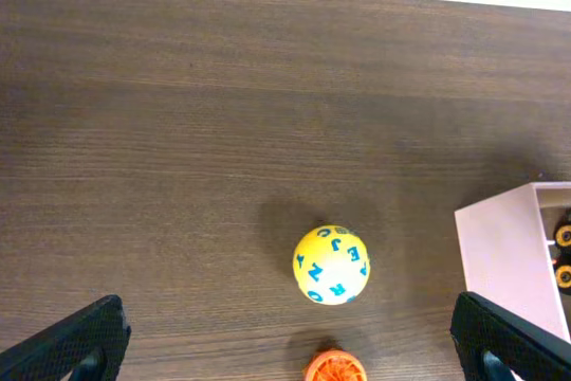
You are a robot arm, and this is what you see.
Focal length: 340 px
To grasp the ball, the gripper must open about 63 mm.
